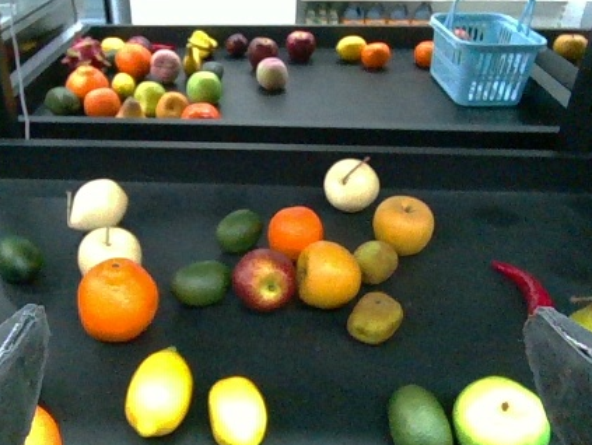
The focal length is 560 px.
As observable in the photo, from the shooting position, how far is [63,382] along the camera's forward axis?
59.6 centimetres

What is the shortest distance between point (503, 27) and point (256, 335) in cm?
129.1

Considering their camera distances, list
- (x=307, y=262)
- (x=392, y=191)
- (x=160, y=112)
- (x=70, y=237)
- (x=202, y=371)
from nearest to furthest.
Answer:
1. (x=202, y=371)
2. (x=307, y=262)
3. (x=70, y=237)
4. (x=392, y=191)
5. (x=160, y=112)

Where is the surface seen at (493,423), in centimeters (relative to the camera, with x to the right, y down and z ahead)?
(17.7, 18.1, 52.9)

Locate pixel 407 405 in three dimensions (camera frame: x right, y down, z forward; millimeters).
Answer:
(106, 175, 553)

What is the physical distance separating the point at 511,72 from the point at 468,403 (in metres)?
1.064

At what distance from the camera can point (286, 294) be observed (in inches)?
27.17

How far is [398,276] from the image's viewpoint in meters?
0.786

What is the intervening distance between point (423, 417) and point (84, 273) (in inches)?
17.44

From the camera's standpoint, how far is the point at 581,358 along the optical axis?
92 mm

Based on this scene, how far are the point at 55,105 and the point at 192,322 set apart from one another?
0.766 meters

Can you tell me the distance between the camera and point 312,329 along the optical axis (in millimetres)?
689

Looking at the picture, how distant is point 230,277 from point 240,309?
45mm

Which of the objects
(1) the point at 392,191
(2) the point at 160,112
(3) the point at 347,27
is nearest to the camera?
(1) the point at 392,191

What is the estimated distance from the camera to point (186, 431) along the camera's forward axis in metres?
0.559

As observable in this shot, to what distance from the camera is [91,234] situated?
722 mm

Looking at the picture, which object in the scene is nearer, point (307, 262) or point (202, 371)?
point (202, 371)

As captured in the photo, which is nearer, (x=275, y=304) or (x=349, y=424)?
(x=349, y=424)

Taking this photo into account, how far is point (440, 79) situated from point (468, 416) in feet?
3.857

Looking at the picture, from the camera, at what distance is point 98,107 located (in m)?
1.202

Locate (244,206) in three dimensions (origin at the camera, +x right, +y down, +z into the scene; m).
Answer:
(-0.087, -0.027, 0.921)

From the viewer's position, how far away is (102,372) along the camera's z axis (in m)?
0.611
